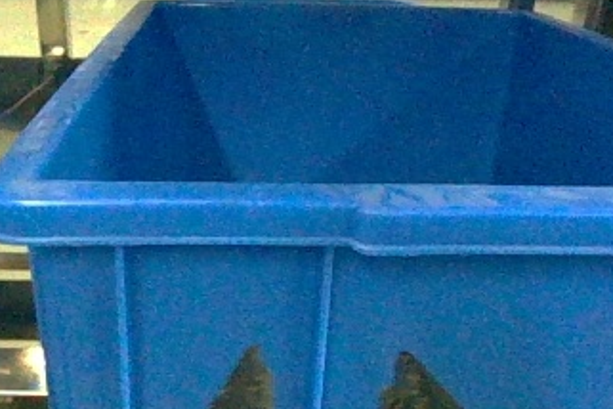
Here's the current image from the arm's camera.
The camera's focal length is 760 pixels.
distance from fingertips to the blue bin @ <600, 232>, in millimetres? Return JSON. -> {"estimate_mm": 166}
